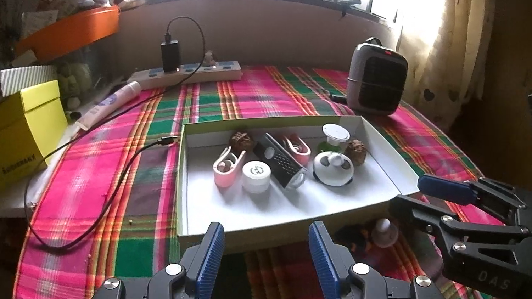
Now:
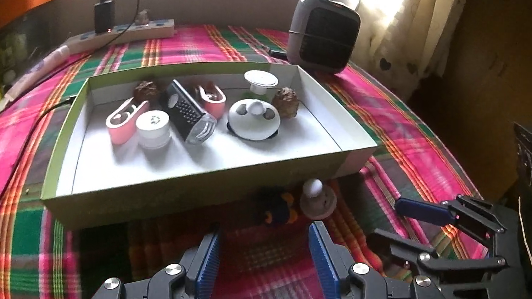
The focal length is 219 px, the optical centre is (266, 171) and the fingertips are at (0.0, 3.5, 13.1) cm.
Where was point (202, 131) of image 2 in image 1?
[297, 180]
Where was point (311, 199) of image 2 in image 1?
[381, 233]
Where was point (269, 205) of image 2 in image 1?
[353, 238]
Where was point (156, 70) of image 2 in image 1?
[247, 122]
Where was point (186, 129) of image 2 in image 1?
[285, 178]
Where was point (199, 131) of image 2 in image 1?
[295, 180]
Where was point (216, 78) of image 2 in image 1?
[298, 130]
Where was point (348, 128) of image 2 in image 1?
[406, 174]
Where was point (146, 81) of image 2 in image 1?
[240, 132]
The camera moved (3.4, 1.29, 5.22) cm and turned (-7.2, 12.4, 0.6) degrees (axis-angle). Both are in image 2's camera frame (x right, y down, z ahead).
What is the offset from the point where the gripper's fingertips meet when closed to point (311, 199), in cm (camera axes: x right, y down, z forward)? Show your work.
Match in image 1: (381, 233)
Lens distortion: too large to triangulate
Depth by eye ≈ 14.5 cm
Right of the camera = (x − centre x) × depth / focal length = (311 − 266) × 14.5 / 219 = 3.0 cm
Down from the camera = (y − centre y) × depth / focal length = (199 − 171) × 14.5 / 219 = 1.9 cm
Offset = (right, down, depth) − fingertips = (3.0, 1.9, 14.5) − (0.0, 3.5, 13.1) = (3.0, -1.6, 1.4) cm
If I closed now, would that point be between the fingertips? no
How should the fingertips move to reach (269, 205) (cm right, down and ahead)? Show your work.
Match in image 1: (353, 238)
Lens distortion: too large to triangulate
Depth by eye ≈ 13.3 cm
Right of the camera = (x − centre x) × depth / focal length = (269 − 266) × 13.3 / 219 = 0.2 cm
Down from the camera = (y − centre y) × depth / focal length = (205 − 171) × 13.3 / 219 = 2.1 cm
Offset = (right, down, depth) − fingertips = (0.2, 2.1, 13.3) − (0.0, 3.5, 13.1) = (0.2, -1.4, 0.2) cm
If I closed now, would that point be between the fingertips? maybe
